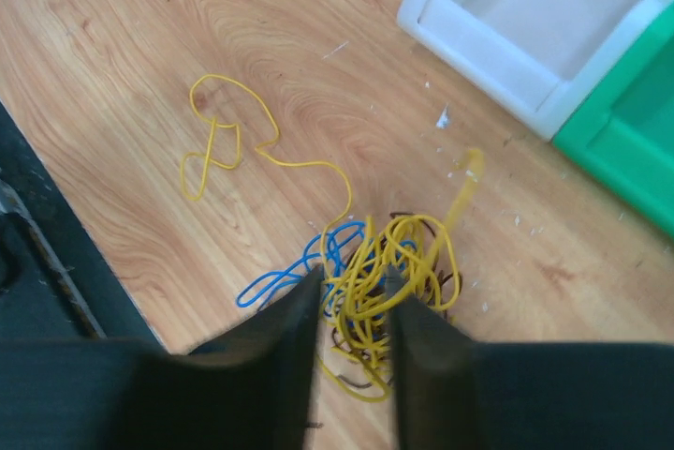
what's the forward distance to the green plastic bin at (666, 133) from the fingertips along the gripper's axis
About 11.4 centimeters

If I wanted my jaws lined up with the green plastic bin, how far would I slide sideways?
Right 18.2 centimeters

